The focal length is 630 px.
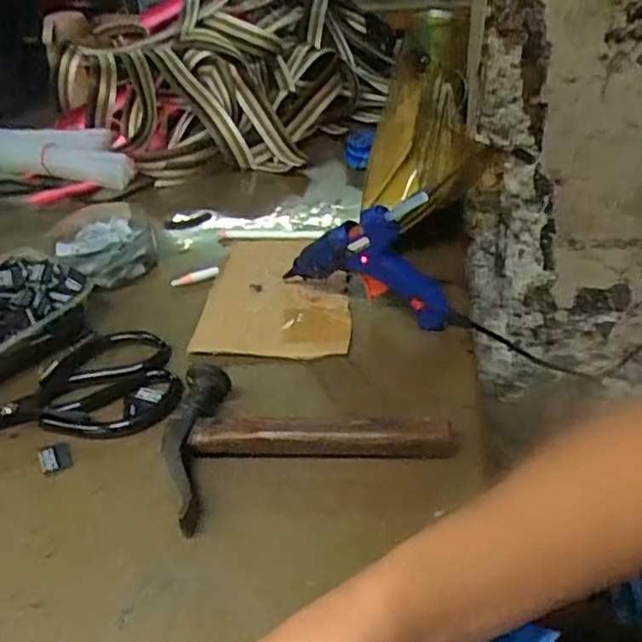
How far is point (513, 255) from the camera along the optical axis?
602 millimetres

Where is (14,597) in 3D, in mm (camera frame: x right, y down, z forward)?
(-173, 156, 358)

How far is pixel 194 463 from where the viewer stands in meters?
0.412

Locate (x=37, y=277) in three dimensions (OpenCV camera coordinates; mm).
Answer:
(-244, -38, 548)

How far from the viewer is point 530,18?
0.451 m

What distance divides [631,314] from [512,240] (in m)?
0.128

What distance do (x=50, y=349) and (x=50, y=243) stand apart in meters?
0.172

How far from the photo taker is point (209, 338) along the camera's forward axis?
0.519 m

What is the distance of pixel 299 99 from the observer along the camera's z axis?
2.861ft

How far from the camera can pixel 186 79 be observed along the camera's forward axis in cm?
79.4

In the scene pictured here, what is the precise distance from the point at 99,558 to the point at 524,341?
16.97 inches

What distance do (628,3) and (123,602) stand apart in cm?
49.2

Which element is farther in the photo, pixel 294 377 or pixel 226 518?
pixel 294 377

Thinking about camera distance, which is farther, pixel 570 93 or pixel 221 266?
pixel 221 266

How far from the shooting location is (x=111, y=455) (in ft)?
1.418

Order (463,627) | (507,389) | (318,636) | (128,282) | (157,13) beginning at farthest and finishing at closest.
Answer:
1. (157,13)
2. (507,389)
3. (128,282)
4. (463,627)
5. (318,636)

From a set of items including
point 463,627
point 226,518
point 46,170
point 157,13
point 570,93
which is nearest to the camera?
point 463,627

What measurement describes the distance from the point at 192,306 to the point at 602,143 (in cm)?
35.6

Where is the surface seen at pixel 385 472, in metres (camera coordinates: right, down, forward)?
(0.042, 0.099, 0.412)

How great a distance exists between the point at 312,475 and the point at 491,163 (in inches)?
12.10

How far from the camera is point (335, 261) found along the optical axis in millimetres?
514

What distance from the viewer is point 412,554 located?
10.52 inches

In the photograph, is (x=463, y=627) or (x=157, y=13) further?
(x=157, y=13)
